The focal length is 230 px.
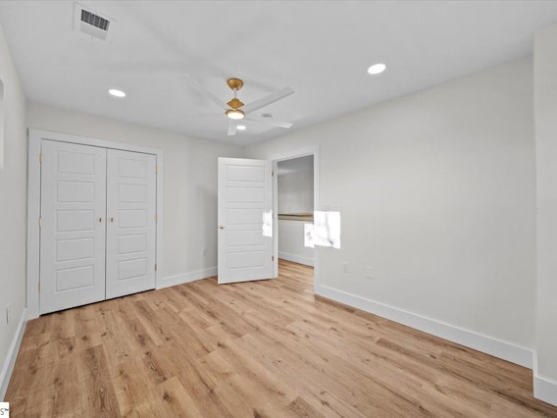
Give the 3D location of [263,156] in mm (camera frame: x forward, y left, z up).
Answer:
(4410, 295, 988)

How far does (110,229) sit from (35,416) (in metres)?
2.26

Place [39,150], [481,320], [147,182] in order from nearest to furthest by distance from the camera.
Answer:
1. [481,320]
2. [39,150]
3. [147,182]

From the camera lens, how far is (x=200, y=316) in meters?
2.72

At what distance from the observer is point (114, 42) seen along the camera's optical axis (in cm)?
174

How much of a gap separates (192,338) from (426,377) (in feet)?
6.61

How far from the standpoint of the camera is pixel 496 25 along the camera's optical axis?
1.62m

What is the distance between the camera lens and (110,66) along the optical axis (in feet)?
6.67

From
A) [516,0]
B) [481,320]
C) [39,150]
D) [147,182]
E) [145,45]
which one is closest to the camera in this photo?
[516,0]

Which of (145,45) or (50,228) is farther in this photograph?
(50,228)

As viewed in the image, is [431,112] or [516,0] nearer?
[516,0]

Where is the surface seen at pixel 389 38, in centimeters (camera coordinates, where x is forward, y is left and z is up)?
(174, -82, 125)

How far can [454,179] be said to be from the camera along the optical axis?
7.57ft

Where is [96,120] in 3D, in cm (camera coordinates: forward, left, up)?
(313, 248, 121)

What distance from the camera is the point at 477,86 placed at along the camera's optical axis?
2.17 meters

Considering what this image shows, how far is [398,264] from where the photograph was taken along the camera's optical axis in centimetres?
267

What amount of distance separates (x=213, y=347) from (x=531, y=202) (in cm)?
296

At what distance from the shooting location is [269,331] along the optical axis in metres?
2.42

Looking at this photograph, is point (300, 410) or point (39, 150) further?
point (39, 150)

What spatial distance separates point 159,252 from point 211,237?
959 mm

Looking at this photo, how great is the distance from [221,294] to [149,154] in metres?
2.41

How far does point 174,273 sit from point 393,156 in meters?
3.67

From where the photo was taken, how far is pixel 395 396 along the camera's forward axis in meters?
1.60
